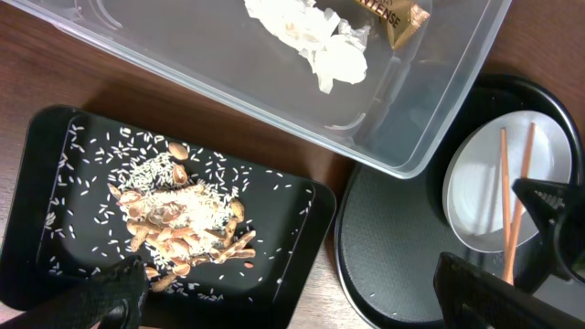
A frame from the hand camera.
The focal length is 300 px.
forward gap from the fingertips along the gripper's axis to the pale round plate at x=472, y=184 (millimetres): 259
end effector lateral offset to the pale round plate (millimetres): 230 to the right
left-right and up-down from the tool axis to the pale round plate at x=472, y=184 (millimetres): 230 to the right; 116 down
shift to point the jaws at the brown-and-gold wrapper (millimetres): 102 to the right; 78 up
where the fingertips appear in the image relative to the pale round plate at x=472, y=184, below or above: below
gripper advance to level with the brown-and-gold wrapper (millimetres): 243
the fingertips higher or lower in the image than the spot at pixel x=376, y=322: higher
